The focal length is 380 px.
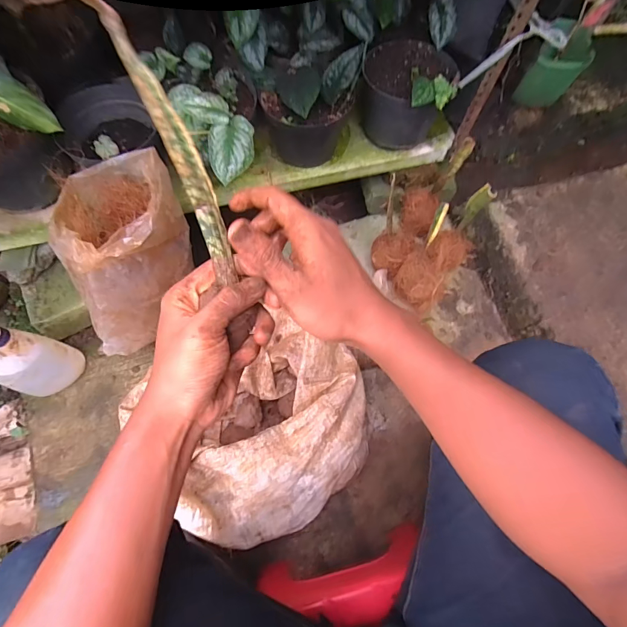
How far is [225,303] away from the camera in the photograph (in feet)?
0.855

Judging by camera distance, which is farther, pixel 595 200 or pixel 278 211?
pixel 595 200

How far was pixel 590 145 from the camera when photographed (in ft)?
3.861

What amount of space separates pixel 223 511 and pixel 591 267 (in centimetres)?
99.3

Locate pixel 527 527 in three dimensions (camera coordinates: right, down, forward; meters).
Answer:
(0.154, 0.154, 0.273)

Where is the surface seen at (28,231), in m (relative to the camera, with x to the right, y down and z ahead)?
(-0.540, -0.156, 0.717)

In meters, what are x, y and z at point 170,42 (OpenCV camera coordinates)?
(-0.273, -0.515, 0.719)

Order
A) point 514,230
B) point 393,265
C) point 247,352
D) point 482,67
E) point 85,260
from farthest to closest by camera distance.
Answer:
point 514,230, point 393,265, point 482,67, point 85,260, point 247,352

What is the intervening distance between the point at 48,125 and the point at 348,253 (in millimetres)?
536

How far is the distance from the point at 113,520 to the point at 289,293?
0.598 ft

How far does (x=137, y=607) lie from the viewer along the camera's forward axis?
24.0 cm

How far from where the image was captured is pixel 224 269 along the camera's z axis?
0.286m

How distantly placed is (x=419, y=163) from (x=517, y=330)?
1.544ft

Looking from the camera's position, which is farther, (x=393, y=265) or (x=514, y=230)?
(x=514, y=230)

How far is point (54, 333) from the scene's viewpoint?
0.759m

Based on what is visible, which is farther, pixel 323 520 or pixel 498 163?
pixel 498 163

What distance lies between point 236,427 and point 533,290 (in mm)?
731

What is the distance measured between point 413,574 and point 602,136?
1.367m

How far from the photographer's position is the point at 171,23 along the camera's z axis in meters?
0.704

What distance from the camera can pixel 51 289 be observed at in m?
0.761

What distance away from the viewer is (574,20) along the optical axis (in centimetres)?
100.4

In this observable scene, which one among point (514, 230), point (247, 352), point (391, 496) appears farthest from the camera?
point (514, 230)

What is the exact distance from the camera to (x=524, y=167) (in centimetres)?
110.7
